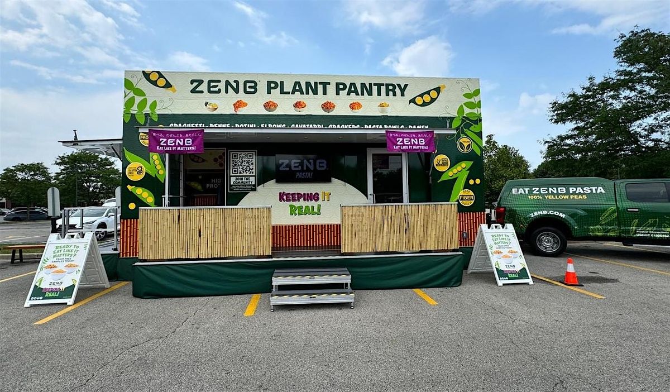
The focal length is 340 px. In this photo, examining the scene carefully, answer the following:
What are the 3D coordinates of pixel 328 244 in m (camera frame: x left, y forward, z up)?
(0.16, 7.95, -1.15)

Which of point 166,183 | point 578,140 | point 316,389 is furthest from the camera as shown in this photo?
point 578,140

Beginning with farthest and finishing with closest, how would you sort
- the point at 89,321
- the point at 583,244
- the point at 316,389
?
1. the point at 583,244
2. the point at 89,321
3. the point at 316,389

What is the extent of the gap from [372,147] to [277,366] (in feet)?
19.8

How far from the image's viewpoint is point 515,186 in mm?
9594

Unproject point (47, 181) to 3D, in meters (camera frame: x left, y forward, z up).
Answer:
(35.92, 42.22, 1.78)

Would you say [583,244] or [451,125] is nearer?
[451,125]

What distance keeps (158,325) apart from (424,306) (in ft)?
11.9

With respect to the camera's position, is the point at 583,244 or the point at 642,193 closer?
the point at 642,193

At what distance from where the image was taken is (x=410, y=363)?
10.5ft

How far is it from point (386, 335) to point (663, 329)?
10.7ft

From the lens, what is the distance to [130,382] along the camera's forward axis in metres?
2.94

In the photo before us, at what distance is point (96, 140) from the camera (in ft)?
24.7

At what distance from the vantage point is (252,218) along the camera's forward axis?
584cm

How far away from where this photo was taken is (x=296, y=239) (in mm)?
7949

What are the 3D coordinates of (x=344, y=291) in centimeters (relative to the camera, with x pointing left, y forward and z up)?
(-14, 516, -146)

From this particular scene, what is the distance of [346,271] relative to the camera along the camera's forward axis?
5.52m

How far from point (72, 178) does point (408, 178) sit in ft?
157

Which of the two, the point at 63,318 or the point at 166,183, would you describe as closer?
the point at 63,318

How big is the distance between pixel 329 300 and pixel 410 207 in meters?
2.28

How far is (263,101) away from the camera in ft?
24.9

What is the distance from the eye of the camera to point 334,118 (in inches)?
304

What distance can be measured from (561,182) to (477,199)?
10.9 feet
